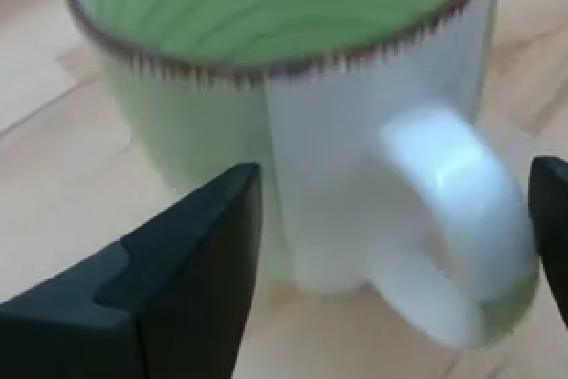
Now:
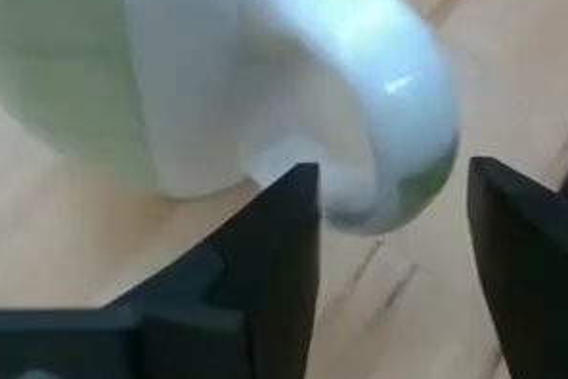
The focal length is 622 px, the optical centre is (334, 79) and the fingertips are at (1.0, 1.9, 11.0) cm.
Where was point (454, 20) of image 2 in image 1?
[555, 124]
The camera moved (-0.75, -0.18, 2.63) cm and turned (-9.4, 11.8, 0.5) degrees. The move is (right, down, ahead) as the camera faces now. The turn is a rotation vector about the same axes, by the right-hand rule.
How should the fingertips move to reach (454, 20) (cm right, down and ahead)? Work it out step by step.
Match in image 1: (555, 124)
Lens distortion: small
With the camera's turn undone = (555, 124) rotated by (9.4, -11.8, -0.5) degrees = (419, 20)
Parallax in x = 419 − 454 = -35 px
Pixels from centre = 419 − 334 = 85 px
Depth = (focal length × move right − pixels from centre × move ahead) ÷ parallax = (622 × (-0.75) − 85 × 2.63) ÷ (-35) = (-466.5 − 223.55) ÷ (-35) = -690.05 ÷ (-35) = 19.7 cm
Right of the camera = (x − centre x) × depth ÷ focal length = (454 − 334) × 19.7 ÷ 622 = 3.8 cm
Down from the camera = (y − centre y) × depth ÷ focal length = (20 − 79) × 19.7 ÷ 622 = -1.9 cm
From the fingertips = (right, down, depth) − fingertips = (3.8, -1.9, 19.7) − (1.0, 1.9, 11.0) = (2.8, -3.8, 8.7) cm
If I closed now, would that point be between the fingertips? no
